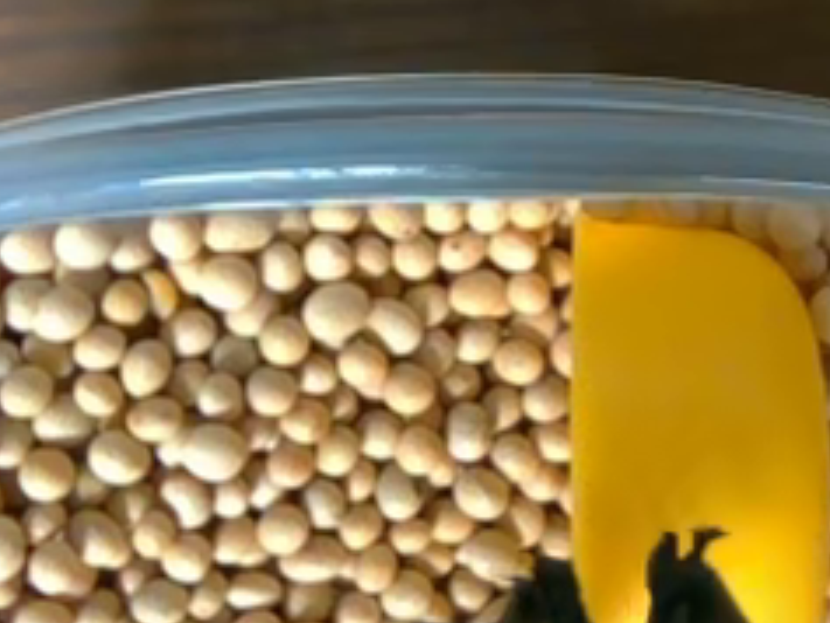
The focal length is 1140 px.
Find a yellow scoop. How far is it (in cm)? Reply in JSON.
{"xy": [702, 418], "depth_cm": 12.8}
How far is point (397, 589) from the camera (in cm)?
14.9
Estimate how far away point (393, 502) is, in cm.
14.8
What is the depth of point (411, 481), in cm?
14.9
